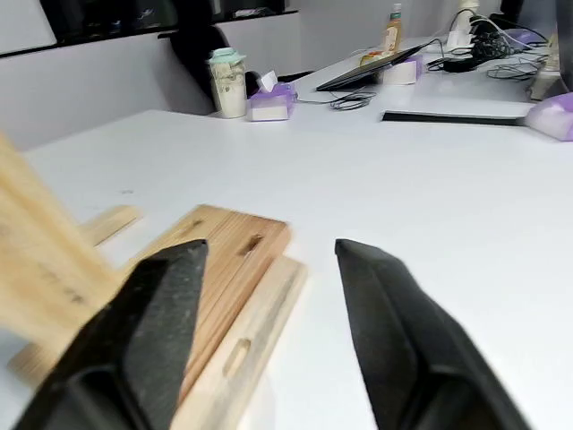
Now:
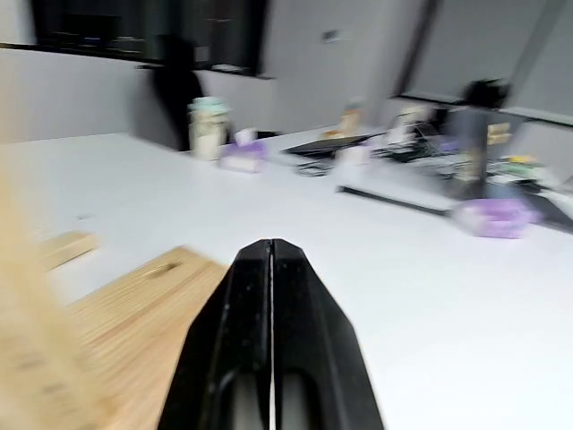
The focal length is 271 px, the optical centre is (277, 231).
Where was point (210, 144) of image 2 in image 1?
[236, 98]
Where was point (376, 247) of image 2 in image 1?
[428, 175]
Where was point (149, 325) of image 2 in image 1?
hidden
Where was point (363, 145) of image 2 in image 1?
[411, 60]
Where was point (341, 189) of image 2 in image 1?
[385, 116]
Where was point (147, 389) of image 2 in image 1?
hidden
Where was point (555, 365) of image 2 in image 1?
out of view
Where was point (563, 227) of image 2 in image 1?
out of view
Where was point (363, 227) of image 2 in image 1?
[411, 155]
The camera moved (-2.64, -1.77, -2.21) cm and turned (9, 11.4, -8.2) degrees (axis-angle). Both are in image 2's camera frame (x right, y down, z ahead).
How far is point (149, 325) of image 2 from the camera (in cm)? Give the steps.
In image 1: hidden, so can't triangulate
Depth by eye ≈ 24.2 cm
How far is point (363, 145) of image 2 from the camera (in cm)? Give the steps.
In image 1: (411, 60)
Lens distortion: small
With the camera's turn undone = (411, 60) rotated by (-9, -11.4, 8.2) degrees = (359, 138)
Shift in y = 138 - 145 = -7 px, too small to triangulate
Depth by eye ≈ 94.8 cm
